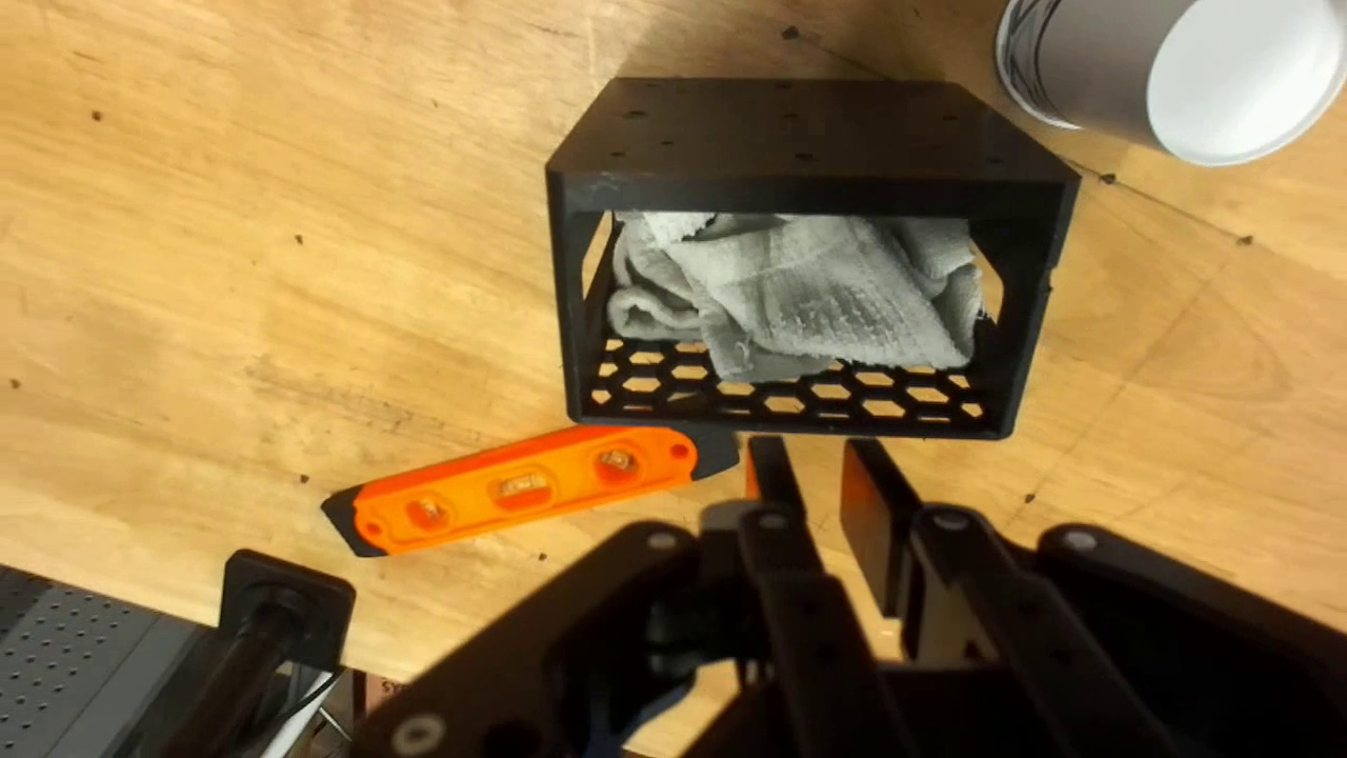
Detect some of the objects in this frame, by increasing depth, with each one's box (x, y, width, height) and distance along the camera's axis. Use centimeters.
- white paper cup: [996, 0, 351, 166]; 20.1 cm
- black plastic basket: [546, 78, 533, 361]; 20.4 cm
- gray cloth: [608, 213, 374, 169]; 22.9 cm
- orange spirit level: [322, 425, 416, 132]; 39.2 cm

